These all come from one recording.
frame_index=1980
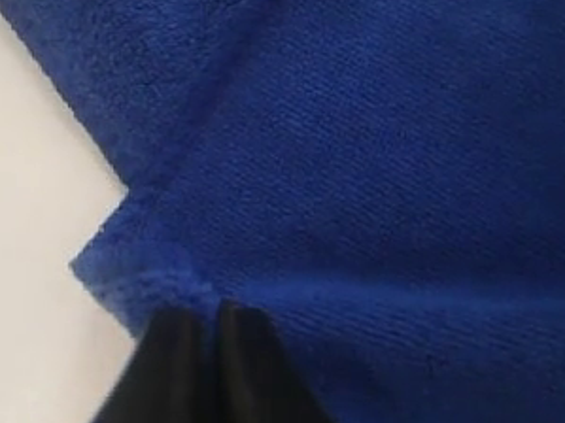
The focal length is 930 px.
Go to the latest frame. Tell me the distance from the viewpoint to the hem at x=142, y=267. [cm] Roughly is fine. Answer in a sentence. The hem at x=142, y=267 is at a depth of 18 cm.
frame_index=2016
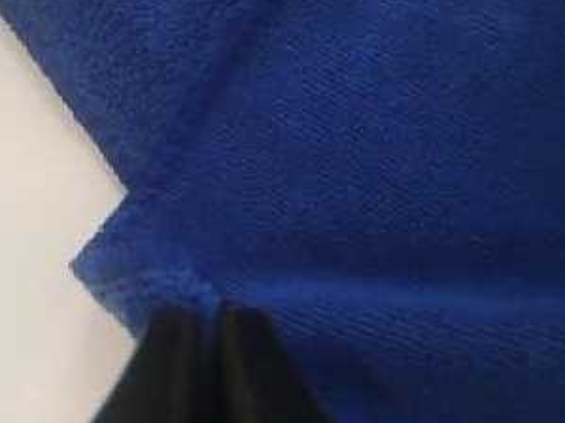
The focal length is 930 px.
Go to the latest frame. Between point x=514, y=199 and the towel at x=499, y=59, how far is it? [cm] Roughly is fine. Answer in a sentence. The towel at x=499, y=59 and point x=514, y=199 are 3 cm apart.
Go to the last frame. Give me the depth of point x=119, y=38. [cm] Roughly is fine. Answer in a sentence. Point x=119, y=38 has a depth from the camera of 18 cm.
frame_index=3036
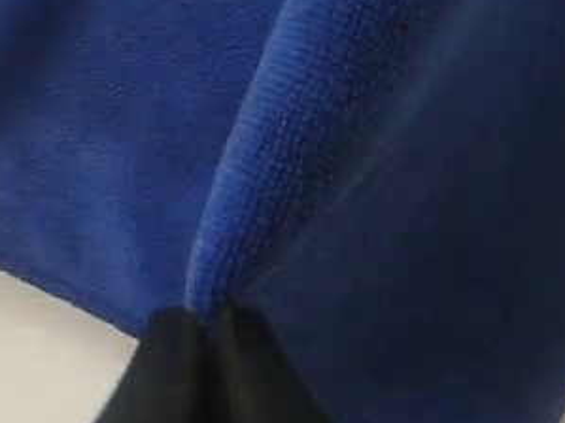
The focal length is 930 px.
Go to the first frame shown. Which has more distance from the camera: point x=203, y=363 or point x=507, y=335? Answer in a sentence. Depth comparison of point x=507, y=335 and point x=203, y=363: the farther is point x=507, y=335.
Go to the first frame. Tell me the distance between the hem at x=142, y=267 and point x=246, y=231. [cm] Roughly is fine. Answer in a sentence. A string stretched from the hem at x=142, y=267 to point x=246, y=231 would measure 2 cm.
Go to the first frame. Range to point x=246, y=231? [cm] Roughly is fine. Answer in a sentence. The depth at point x=246, y=231 is 18 cm.
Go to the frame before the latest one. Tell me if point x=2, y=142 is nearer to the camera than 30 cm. yes
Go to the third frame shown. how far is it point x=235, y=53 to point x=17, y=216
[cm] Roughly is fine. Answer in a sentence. Point x=17, y=216 lies at a distance from point x=235, y=53 of about 7 cm.
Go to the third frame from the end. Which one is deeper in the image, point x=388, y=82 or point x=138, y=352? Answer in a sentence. Of the pair point x=138, y=352 and point x=388, y=82, the one farther out is point x=388, y=82.
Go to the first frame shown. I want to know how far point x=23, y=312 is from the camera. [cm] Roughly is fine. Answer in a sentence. Judging by eye, point x=23, y=312 is 19 cm from the camera.
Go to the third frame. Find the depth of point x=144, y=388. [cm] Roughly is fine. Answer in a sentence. Looking through the camera, point x=144, y=388 is about 9 cm away.
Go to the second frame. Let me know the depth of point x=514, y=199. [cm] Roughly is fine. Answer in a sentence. Judging by eye, point x=514, y=199 is 18 cm from the camera.
